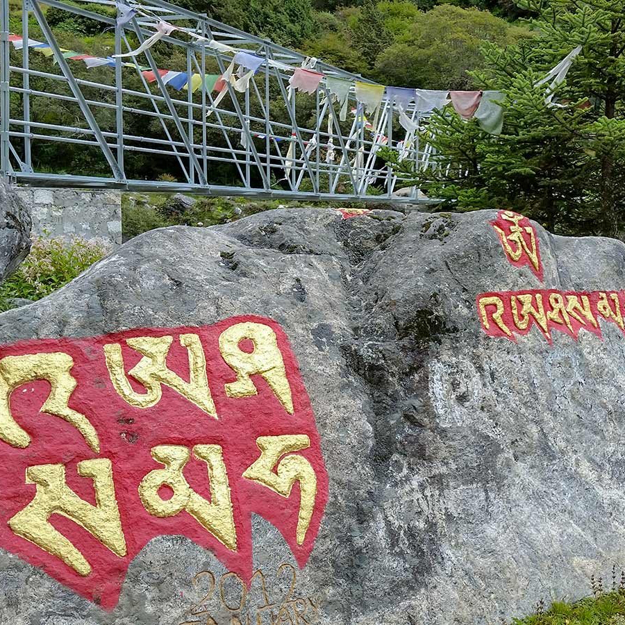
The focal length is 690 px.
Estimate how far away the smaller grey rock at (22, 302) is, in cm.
768.8
